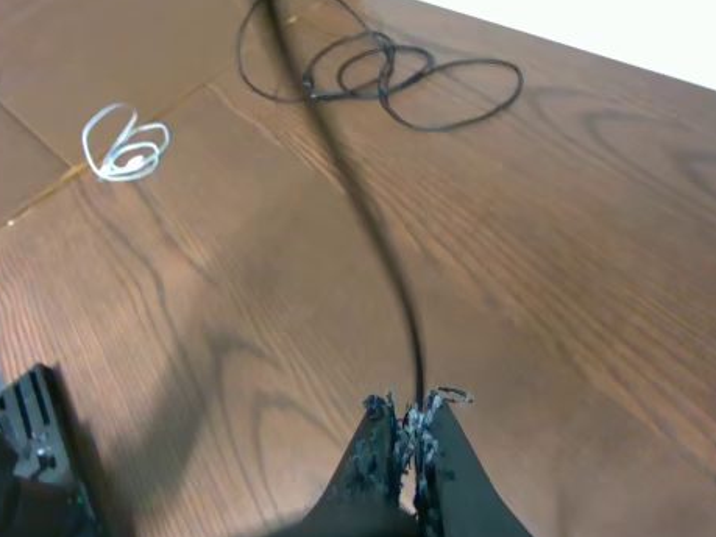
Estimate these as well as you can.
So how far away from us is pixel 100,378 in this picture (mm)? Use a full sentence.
In this image, the depth of pixel 100,378 is roughly 583 millimeters.
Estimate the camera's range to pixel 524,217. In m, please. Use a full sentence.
From the viewpoint of this photo, pixel 524,217 is 0.503 meters away.
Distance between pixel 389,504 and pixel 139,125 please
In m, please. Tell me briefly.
Straight-line distance, pixel 389,504 to pixel 139,125: 0.931 meters.
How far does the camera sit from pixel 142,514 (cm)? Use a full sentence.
Pixel 142,514 appears at a camera distance of 47.1 centimeters.
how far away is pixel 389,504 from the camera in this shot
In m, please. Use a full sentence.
The z-distance from the camera to pixel 389,504 is 0.062 meters.
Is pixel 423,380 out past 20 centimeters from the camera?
Yep.
